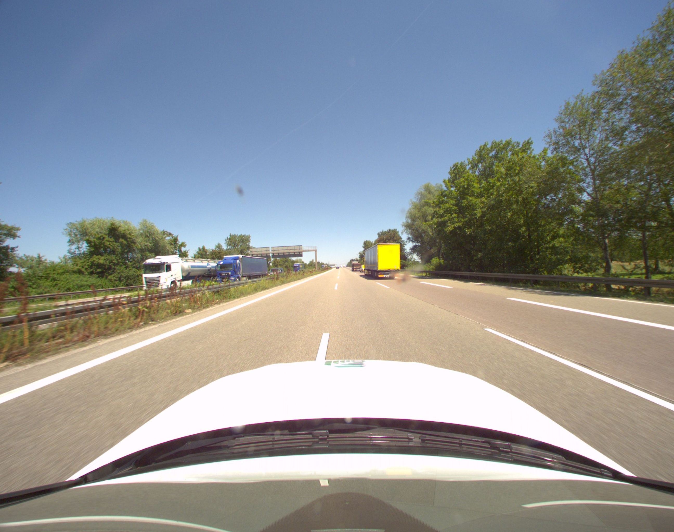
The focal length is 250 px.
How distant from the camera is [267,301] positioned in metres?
12.1

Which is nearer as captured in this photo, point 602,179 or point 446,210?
point 602,179

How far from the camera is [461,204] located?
2696cm

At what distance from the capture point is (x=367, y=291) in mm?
15924

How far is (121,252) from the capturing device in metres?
34.0

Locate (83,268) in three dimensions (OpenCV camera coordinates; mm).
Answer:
(-31665, 531, 30863)

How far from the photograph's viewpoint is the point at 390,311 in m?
8.56

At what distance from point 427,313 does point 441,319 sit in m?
1.08

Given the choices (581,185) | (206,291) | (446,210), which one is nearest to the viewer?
(206,291)

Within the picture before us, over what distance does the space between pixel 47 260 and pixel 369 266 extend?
119ft

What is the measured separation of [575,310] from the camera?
772cm

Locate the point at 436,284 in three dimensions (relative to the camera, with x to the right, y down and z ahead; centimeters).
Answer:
(739, 150, 1955)

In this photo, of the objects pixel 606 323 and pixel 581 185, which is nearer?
pixel 606 323

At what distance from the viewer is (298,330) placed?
6192 mm

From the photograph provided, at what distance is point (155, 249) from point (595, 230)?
166 ft

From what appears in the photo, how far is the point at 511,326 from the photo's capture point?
606cm

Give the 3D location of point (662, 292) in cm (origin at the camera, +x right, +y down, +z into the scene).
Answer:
(1514, 130, 1192)

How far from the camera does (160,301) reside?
9.42m

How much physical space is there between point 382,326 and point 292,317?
117 inches

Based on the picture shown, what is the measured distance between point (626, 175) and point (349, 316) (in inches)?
556

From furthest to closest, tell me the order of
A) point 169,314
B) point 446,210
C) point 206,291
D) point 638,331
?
point 446,210 → point 206,291 → point 169,314 → point 638,331

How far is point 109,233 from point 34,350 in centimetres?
3829

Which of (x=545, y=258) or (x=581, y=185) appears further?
(x=545, y=258)
